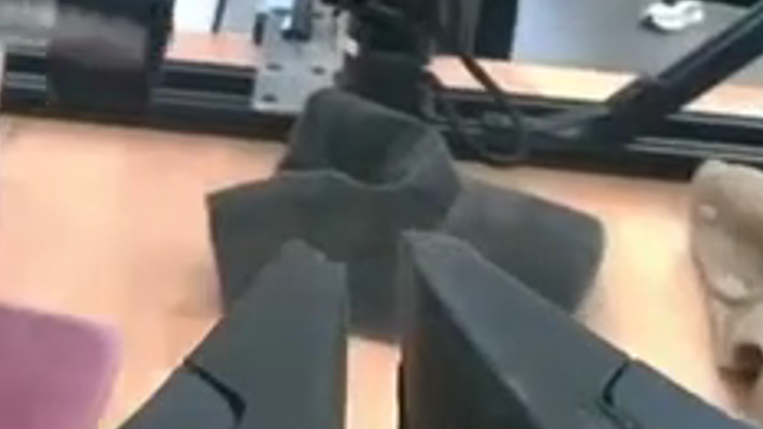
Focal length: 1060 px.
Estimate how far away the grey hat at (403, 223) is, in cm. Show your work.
Actual span ≈ 17.8 cm
Endpoints: (237, 187), (598, 267)
Apparent span = √((598 - 237)² + (267 - 187)²) = 370 px
Depth = focal length × actual span / apparent span = 1060 × 17.8 / 370 = 51.0 cm
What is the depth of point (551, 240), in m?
0.517
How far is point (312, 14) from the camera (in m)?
0.805
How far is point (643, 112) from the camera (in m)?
0.661
